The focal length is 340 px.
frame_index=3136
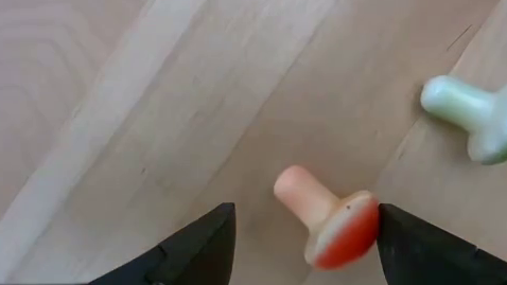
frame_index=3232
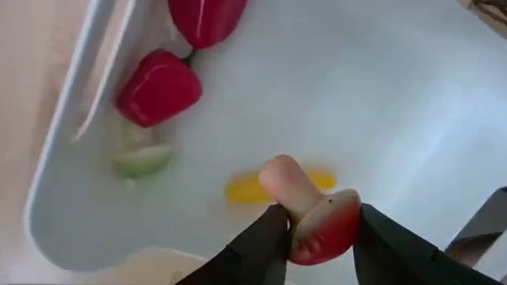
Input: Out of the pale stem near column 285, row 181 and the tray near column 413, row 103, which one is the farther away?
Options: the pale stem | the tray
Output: the tray
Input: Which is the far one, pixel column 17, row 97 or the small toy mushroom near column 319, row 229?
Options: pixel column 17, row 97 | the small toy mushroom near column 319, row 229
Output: pixel column 17, row 97
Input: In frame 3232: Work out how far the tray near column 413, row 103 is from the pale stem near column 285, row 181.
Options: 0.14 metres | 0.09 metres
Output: 0.14 metres
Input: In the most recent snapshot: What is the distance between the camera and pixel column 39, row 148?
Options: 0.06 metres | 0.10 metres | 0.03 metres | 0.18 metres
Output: 0.18 metres
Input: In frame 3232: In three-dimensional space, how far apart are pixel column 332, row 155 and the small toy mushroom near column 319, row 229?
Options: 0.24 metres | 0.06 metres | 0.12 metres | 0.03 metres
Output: 0.12 metres
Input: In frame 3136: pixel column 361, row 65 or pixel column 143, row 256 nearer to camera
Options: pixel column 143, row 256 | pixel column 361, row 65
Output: pixel column 143, row 256
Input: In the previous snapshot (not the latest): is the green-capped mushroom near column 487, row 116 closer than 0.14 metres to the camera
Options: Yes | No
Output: Yes
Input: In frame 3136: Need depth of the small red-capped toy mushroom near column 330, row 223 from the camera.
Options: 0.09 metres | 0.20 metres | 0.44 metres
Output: 0.09 metres
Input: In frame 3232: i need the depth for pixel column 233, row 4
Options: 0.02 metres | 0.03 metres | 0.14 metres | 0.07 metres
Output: 0.14 metres
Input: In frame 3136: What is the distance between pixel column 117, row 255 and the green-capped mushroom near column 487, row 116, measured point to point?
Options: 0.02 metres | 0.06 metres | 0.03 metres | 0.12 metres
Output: 0.12 metres
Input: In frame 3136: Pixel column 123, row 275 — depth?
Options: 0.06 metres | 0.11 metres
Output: 0.06 metres
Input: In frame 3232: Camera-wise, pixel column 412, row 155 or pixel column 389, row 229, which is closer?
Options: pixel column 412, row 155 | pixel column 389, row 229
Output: pixel column 389, row 229
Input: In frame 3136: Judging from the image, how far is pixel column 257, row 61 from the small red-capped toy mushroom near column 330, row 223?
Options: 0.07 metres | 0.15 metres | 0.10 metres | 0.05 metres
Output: 0.05 metres
